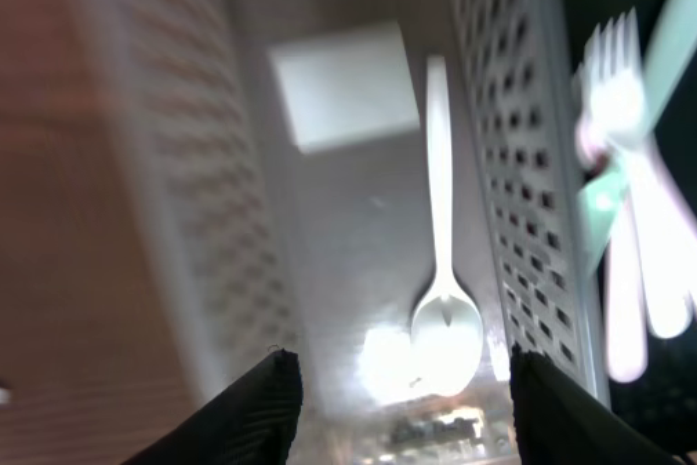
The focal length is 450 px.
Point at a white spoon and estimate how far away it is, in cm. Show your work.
Pixel: (447, 324)
Edge pixels: (447, 91), (447, 395)
Apparent size = 395 - 91 = 304 px
Physical size ~ 15.8 cm
Distance = focal length * physical size / apparent size = 450 * 15.8 / 304 = 23.4 cm
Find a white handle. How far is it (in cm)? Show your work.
Pixel: (439, 97)
Edge pixels: (436, 57), (444, 277)
Apparent size = sqrt((444 - 436)**2 + (277 - 57)**2) = 220 px
Physical size ~ 10.9 cm
Distance = focal length * physical size / apparent size = 450 * 10.9 / 220 = 22.3 cm
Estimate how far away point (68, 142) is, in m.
0.214
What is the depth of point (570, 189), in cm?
13.9
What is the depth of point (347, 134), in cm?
21.7
